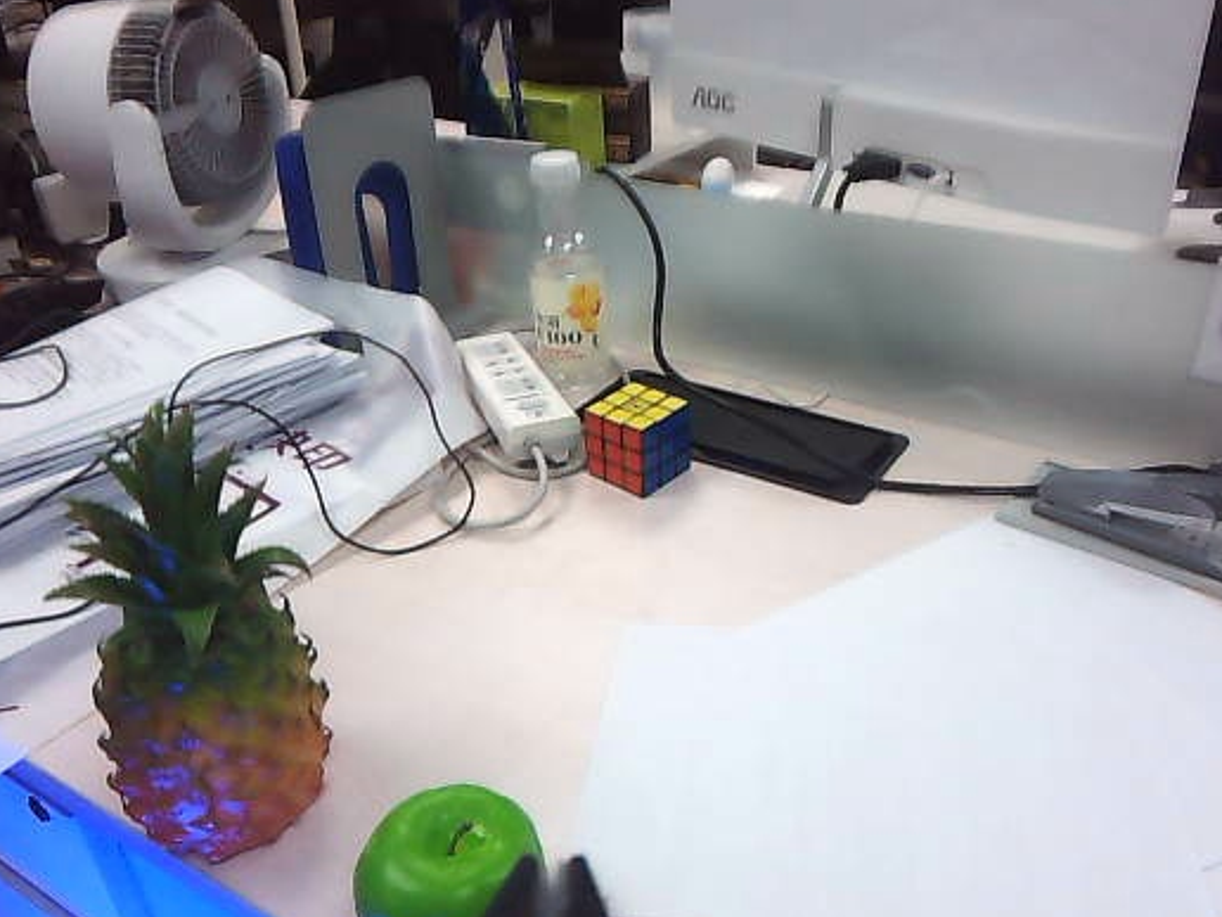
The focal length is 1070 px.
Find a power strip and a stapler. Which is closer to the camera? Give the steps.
Power strip: pixel (524, 408), depth ≈ 83.1 cm
Stapler: pixel (1161, 515), depth ≈ 70.3 cm
Depths: 70.3 < 83.1
Answer: stapler
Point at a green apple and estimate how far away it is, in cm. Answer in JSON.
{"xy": [434, 863], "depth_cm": 44.0}
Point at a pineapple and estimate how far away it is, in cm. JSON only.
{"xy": [207, 693], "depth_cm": 47.6}
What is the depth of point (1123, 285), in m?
0.753
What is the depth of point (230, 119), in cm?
108.4
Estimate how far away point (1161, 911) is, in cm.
48.6
